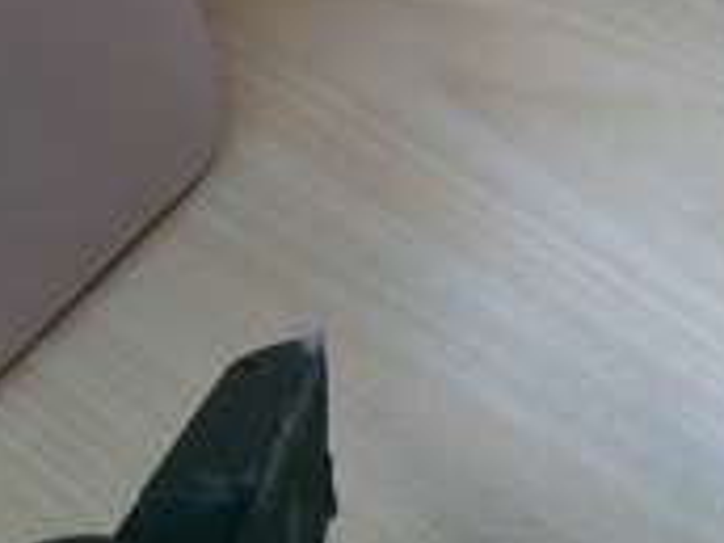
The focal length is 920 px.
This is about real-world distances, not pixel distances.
<question>Pixel (305, 359) is how far from pixel (646, 10)?</question>
<answer>5.2 in.</answer>
<question>Where along the depth axis is pixel (199, 473), counting from the camera?</question>
<answer>2.9 in.</answer>
<question>What is the distance between the camera and pixel (473, 199)?</question>
<answer>6.7 in.</answer>
